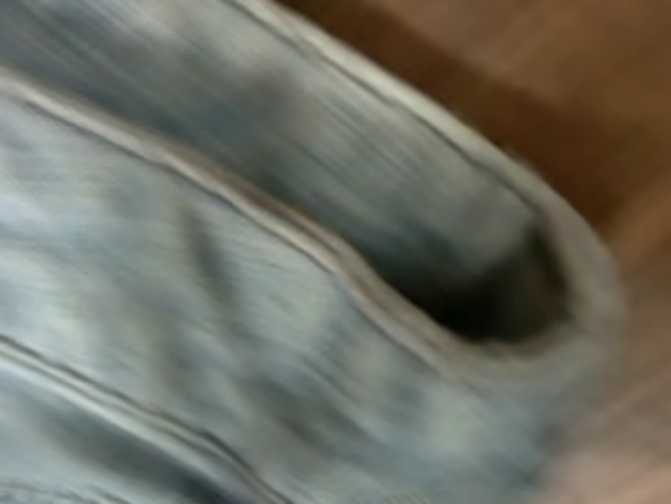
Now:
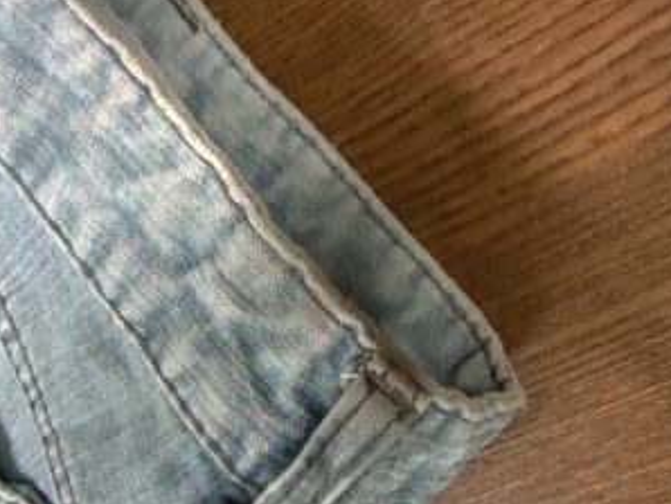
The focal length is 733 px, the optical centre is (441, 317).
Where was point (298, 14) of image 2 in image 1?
out of view
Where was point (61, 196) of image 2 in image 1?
out of view
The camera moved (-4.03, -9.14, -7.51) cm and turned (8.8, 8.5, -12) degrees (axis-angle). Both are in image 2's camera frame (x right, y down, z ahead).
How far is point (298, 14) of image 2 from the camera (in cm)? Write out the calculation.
Same point in image 1: out of view, so can't triangulate
Estimated depth ≈ 15.5 cm
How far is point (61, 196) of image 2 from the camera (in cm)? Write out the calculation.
Same point in image 1: out of view, so can't triangulate
Estimated depth ≈ 14.3 cm
